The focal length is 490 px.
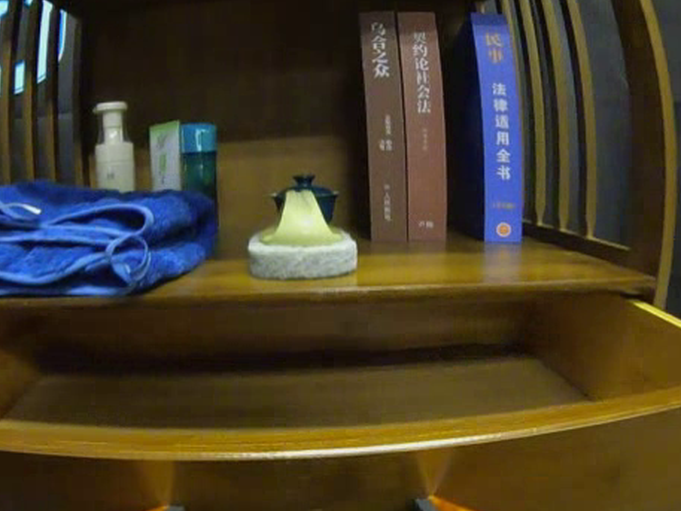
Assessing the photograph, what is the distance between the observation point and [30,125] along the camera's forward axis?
0.414 metres

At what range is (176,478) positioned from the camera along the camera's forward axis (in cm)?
11.9

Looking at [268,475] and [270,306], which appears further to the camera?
[270,306]

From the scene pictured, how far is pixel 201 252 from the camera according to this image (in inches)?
14.63

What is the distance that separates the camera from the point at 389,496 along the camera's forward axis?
12.7 centimetres

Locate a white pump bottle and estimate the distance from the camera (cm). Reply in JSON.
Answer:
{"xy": [112, 148], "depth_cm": 47.5}

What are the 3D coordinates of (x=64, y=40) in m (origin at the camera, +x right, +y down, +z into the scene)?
(-0.355, -0.350, 0.523)

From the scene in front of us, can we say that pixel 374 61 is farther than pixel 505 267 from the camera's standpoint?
Yes

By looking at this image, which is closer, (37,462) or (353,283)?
(37,462)

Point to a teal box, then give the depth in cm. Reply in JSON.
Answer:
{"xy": [185, 157], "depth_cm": 48.9}

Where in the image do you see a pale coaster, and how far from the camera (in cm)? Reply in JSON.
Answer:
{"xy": [303, 259], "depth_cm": 30.0}

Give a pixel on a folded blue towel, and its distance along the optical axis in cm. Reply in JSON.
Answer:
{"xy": [70, 239], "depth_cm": 26.6}

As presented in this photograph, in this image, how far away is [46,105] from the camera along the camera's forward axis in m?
0.458

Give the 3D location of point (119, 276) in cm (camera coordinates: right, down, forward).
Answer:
(-12.6, 1.1, 26.1)

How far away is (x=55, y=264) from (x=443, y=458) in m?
0.248

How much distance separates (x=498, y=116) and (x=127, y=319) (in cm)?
40.7

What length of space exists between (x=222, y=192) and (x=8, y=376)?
0.364 meters

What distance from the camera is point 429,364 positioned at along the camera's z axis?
1.405 feet

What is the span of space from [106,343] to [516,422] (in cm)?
39.4

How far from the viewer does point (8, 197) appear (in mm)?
307

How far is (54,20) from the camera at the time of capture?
44.6cm

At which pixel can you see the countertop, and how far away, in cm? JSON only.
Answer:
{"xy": [464, 274], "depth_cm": 31.1}
